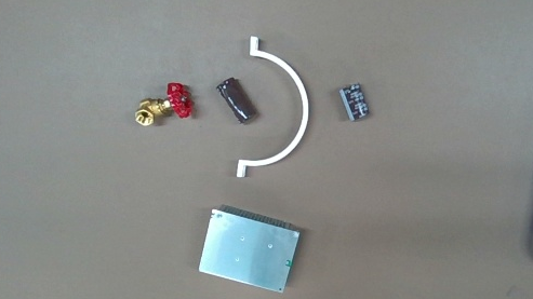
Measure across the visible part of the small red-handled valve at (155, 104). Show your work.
True span: about 7.6 cm
Endpoints: (137, 109), (190, 97)
Span in the image = sqrt((190 - 137)^2 + (109 - 97)^2) = 54 px
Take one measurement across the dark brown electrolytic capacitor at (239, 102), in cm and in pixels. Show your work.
True span: about 6.2 cm
Endpoints: (225, 81), (250, 119)
Span in the image = sqrt((250 - 225)^2 + (119 - 81)^2) = 45 px
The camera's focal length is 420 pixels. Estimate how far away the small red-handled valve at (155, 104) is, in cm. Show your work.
Depth = focal length * true span / span in the image = 420 * 7.6 / 54 = 59.1 cm
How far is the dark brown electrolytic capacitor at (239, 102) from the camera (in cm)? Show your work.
Depth = focal length * true span / span in the image = 420 * 6.2 / 45 = 57.9 cm
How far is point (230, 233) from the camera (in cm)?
60.6
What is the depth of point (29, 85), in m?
0.608
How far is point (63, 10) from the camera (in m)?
0.588
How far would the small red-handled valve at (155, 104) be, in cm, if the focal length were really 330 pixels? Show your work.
Depth = focal length * true span / span in the image = 330 * 7.6 / 54 = 46.4 cm
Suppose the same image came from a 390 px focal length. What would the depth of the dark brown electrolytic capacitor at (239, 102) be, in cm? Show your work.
Depth = focal length * true span / span in the image = 390 * 6.2 / 45 = 53.7 cm
